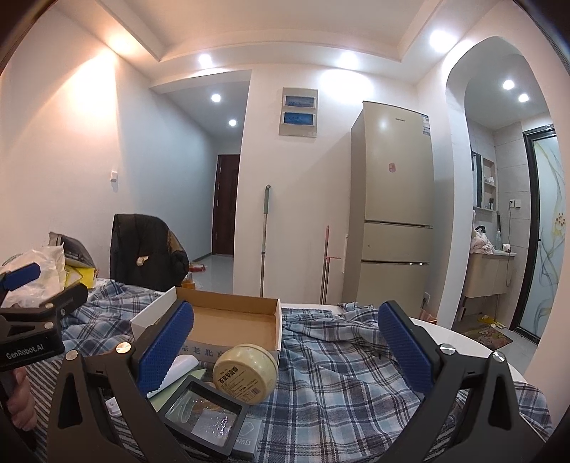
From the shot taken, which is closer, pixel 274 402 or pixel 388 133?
pixel 274 402

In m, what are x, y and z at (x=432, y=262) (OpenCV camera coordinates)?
(1.245, 0.207, 1.524)

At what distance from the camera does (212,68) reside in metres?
1.697

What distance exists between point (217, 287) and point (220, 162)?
2.935 meters

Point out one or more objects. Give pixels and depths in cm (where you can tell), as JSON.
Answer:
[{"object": "black-framed clear case", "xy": [203, 416]}, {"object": "round cream tin", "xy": [245, 374], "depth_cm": 19.7}, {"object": "empty cardboard box", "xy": [231, 320], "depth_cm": 40.7}]

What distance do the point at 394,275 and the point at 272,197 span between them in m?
1.117

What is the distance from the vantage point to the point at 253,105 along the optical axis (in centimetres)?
172.3

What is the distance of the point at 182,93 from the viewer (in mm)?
2135

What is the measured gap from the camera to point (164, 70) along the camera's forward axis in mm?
1567

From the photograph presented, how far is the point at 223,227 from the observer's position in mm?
4527

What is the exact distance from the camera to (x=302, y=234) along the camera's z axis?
5.857 ft

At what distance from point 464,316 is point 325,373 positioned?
7.870 ft

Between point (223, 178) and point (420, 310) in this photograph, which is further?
point (223, 178)

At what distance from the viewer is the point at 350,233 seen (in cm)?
168.6

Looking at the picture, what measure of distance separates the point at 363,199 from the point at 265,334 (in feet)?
3.810

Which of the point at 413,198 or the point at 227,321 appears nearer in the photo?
the point at 227,321

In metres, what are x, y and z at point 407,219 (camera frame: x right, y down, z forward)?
(0.791, -0.118, 1.251)

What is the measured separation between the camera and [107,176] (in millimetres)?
1502
